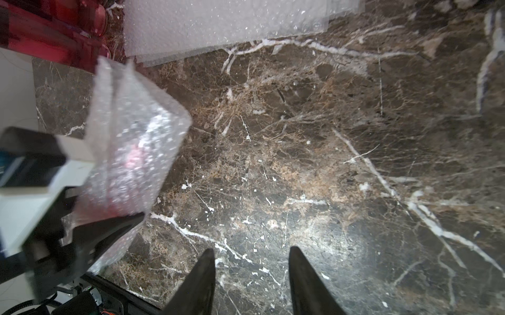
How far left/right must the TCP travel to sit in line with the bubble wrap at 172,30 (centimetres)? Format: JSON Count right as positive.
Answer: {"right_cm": -11.7}
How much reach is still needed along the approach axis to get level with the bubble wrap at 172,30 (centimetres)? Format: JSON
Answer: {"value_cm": 24.2}
